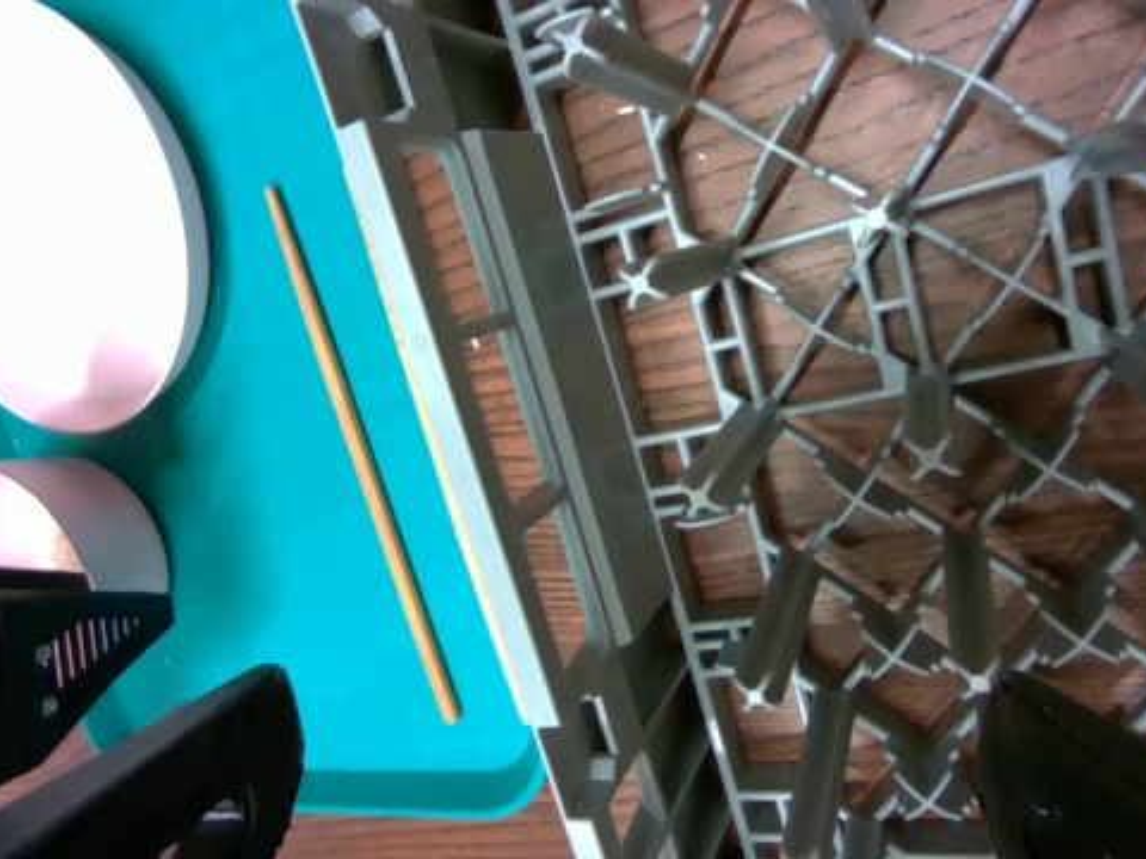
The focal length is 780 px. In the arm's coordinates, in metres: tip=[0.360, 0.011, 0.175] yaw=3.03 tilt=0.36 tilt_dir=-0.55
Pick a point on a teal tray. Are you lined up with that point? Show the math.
Teal tray: at (230, 456)
Spot straight below the gripper: (806, 401)
Gap right in the picture ≈ -0.263 m
Gap up in the picture ≈ -0.054 m
Picture right, in the arm's axes = (cos(yaw), sin(yaw)) = (cos(3.03), sin(3.03)) = (-0.994, 0.111)
Picture up, in the arm's axes = (-sin(yaw), cos(yaw)) = (-0.111, -0.994)
Move = gap right × picture right + gap up × picture up = -0.263 × (-0.994, 0.111) + (-0.054) × (-0.111, -0.994) = (0.267, 0.024) m
Goal = tip + move = (0.360, 0.011) + (0.267, 0.024) = (0.627, 0.035) m
Distance to move = √(0.267² + 0.024²) = 0.268 m
Lined up (within 0.02 m)? 0.268 ≥ 0.02, so no
